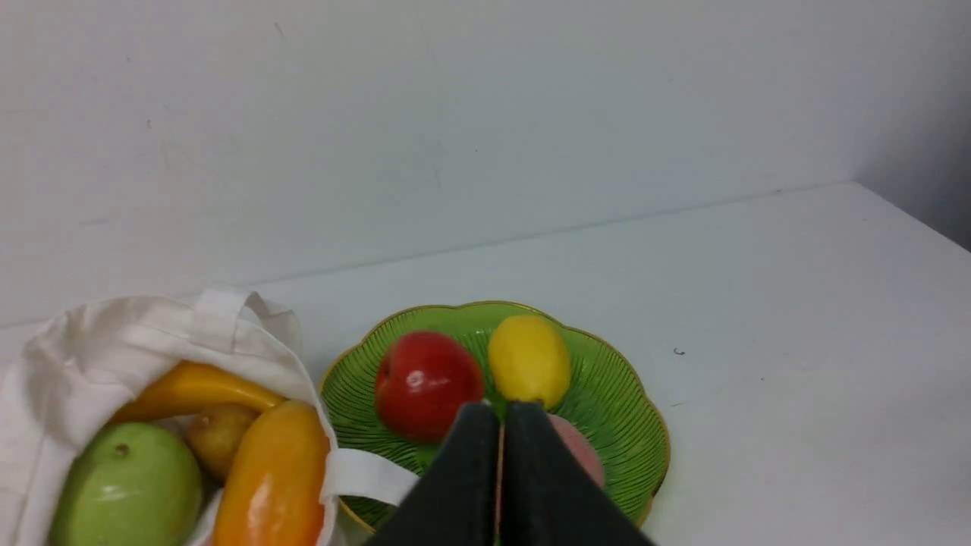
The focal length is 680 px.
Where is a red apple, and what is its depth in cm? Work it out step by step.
Position in the image: (425, 384)
Edges: (385, 424), (461, 346)
Apparent size = sqrt((461 - 385)^2 + (424 - 346)^2) = 109 px
True size: about 7.5 cm
Depth = focal length * true size / apparent size = 680 * 7.5 / 109 = 46.8 cm
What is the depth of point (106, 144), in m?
0.53
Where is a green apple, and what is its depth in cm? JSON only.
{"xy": [130, 486], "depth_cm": 36.2}
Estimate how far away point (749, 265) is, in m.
0.78
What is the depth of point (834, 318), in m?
0.71
